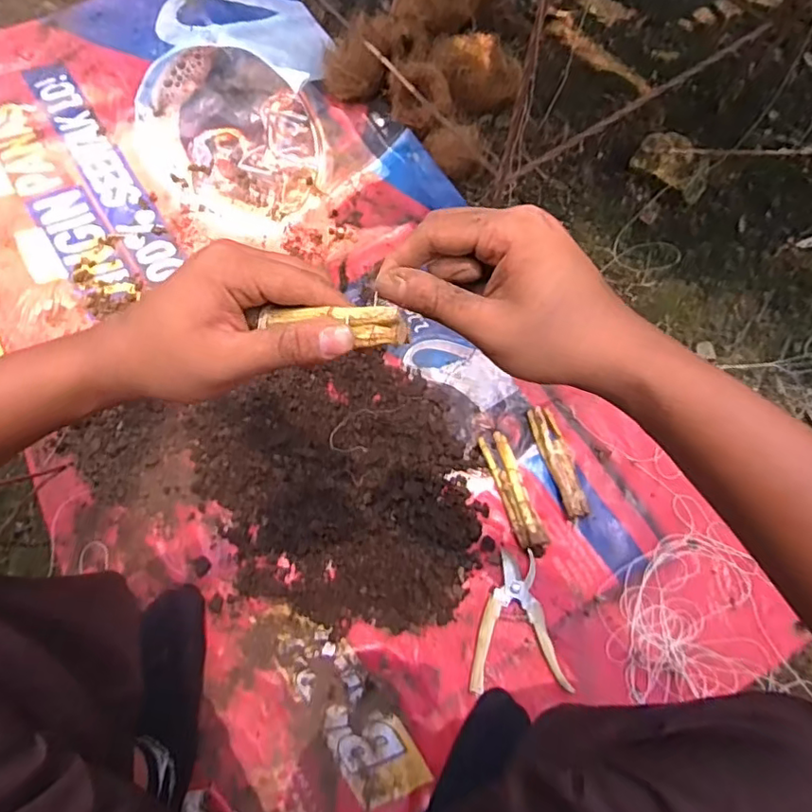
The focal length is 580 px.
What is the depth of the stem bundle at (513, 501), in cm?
70.8
